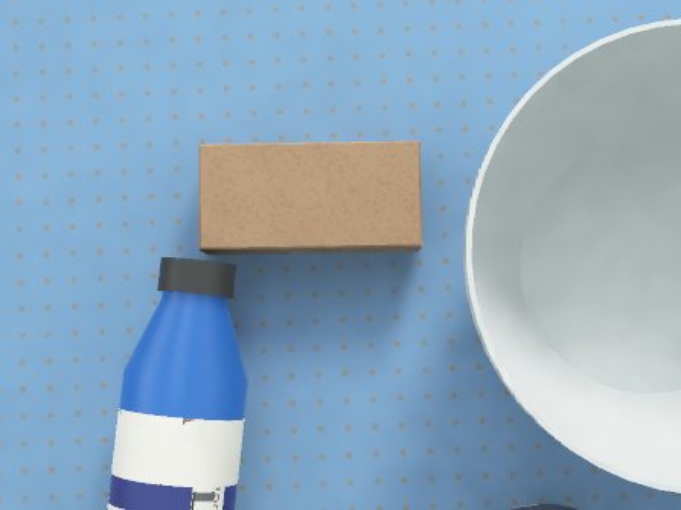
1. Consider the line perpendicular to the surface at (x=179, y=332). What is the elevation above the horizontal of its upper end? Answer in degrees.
68°.
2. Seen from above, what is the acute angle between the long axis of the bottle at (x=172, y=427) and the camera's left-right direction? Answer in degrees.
84°.
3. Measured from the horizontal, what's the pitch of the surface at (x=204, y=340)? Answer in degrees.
33°.
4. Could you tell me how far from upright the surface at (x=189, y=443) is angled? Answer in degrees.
72°.
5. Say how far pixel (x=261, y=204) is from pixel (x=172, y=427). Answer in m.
0.093 metres.
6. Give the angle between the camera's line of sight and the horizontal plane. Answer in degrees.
86°.
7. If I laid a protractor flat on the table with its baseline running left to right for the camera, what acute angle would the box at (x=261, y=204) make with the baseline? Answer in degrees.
1°.
